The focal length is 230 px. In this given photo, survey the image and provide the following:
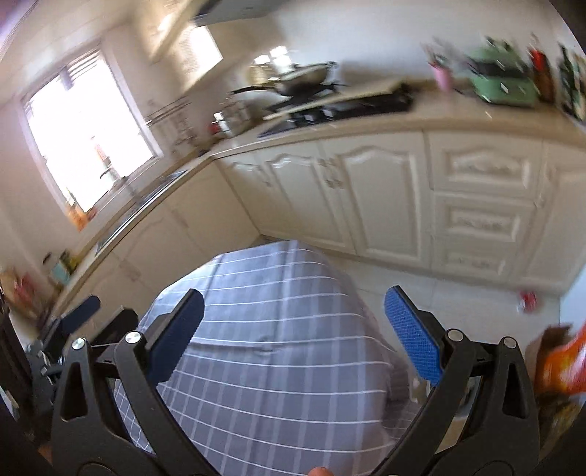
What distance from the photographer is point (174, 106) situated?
1551 mm

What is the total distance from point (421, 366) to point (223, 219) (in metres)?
1.52

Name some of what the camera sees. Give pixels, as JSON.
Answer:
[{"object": "red scrap", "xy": [527, 301]}]

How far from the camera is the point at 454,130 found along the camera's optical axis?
486 millimetres

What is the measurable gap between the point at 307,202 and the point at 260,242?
69.7 centimetres

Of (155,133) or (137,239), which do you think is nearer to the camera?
(137,239)

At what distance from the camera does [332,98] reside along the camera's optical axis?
0.80 m

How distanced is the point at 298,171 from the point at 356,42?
805 mm

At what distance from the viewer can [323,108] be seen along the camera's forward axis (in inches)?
33.99

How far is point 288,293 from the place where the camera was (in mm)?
369

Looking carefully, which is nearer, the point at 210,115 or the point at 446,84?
the point at 446,84

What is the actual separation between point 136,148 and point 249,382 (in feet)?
6.54

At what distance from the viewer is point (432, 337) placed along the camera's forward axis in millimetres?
68

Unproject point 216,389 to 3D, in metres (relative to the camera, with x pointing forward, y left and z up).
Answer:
(0.266, 0.121, -0.251)

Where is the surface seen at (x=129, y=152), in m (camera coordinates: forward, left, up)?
(1.460, 1.398, 0.622)

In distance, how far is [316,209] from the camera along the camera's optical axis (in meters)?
1.15

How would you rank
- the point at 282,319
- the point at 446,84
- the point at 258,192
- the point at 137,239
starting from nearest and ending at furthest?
1. the point at 282,319
2. the point at 446,84
3. the point at 137,239
4. the point at 258,192

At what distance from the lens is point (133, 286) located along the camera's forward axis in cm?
105.3
